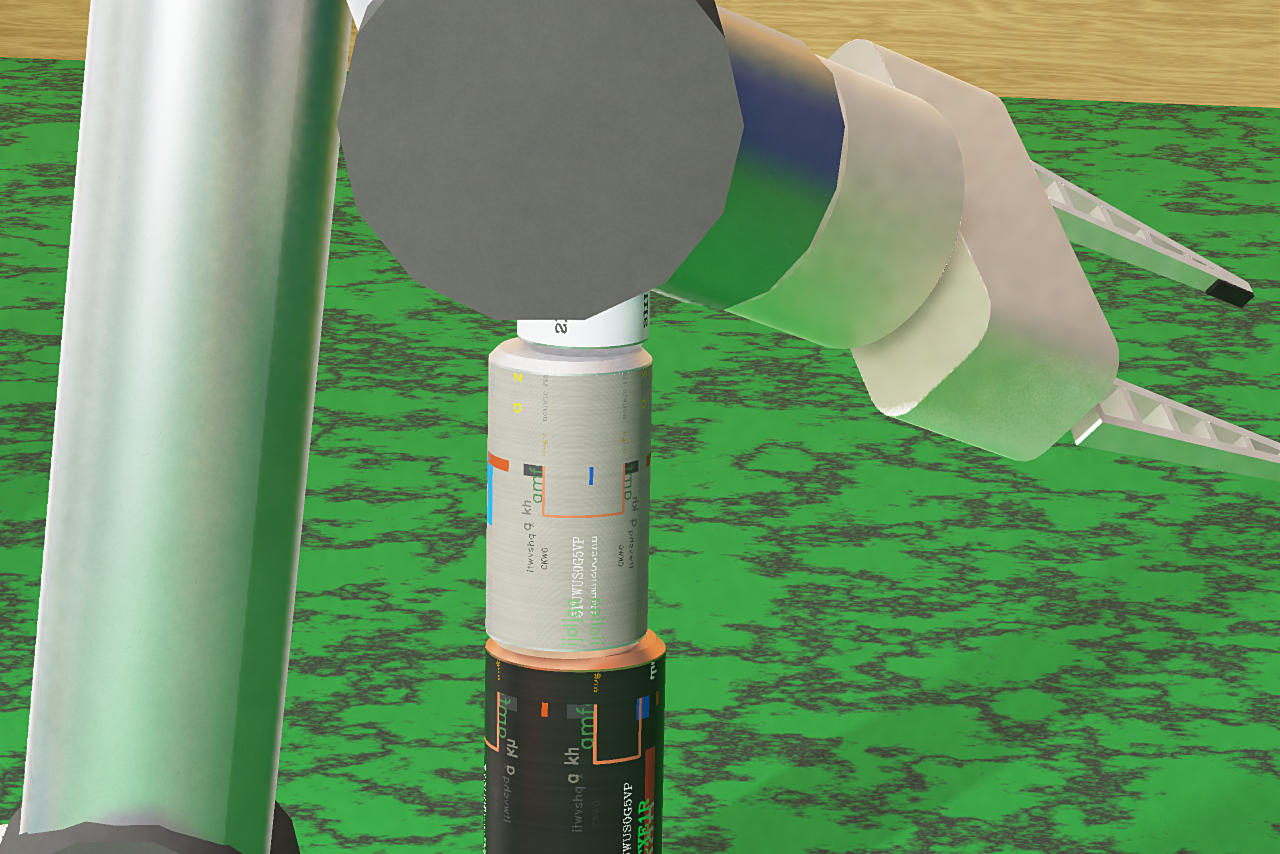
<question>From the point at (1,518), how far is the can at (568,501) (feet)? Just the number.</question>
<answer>3.0</answer>
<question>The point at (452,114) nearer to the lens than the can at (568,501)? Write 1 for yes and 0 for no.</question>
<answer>1</answer>
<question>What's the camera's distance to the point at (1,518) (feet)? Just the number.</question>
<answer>8.5</answer>
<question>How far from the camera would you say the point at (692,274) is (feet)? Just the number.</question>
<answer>3.6</answer>
